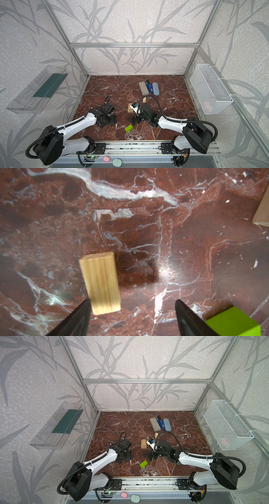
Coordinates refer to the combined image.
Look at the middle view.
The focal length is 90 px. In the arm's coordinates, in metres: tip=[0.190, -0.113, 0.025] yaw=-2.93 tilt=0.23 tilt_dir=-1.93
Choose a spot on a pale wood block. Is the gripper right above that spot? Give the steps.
Pale wood block: at (100, 283)
Spot straight below the gripper: (130, 291)
Error right in the image ~ -0.031 m
Error up in the image ~ 0.024 m
Image right, in the arm's axes = (cos(yaw), sin(yaw)) = (cos(-2.93), sin(-2.93)) = (-0.978, -0.210)
Image up, in the arm's axes = (-sin(yaw), cos(yaw)) = (0.210, -0.978)
Move = error right * image right + error up * image up = -0.031 * (-0.978, -0.210) + 0.024 * (0.210, -0.978) = (0.035, -0.017) m
Goal = tip + move = (0.190, -0.113) + (0.035, -0.017) = (0.225, -0.130) m
Distance to move = sqrt(0.035**2 + (-0.017)**2) = 0.039 m
Lined up (within 0.02 m)? 0.039 >= 0.02, so no
